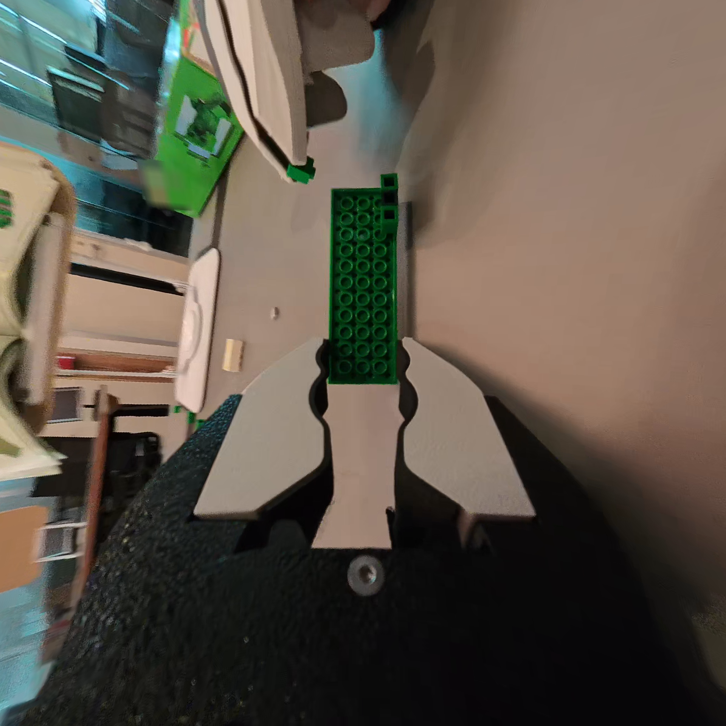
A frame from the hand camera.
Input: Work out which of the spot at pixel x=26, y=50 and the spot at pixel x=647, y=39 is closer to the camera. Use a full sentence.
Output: Measured from the camera, the closer of the spot at pixel x=26, y=50 and the spot at pixel x=647, y=39 is the spot at pixel x=647, y=39.
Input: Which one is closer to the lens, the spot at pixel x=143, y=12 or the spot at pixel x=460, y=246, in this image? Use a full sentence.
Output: Between the spot at pixel x=143, y=12 and the spot at pixel x=460, y=246, the lens is nearest to the spot at pixel x=460, y=246.
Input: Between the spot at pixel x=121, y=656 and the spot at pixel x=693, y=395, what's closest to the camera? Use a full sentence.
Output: Comparing the spot at pixel x=121, y=656 with the spot at pixel x=693, y=395, the nearer to the camera is the spot at pixel x=121, y=656.
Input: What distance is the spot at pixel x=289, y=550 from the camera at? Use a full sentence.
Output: The camera sees the spot at pixel x=289, y=550 at a depth of 5.3 cm.
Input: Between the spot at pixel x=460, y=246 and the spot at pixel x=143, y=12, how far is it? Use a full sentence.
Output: The spot at pixel x=143, y=12 and the spot at pixel x=460, y=246 are 421.1 cm apart.
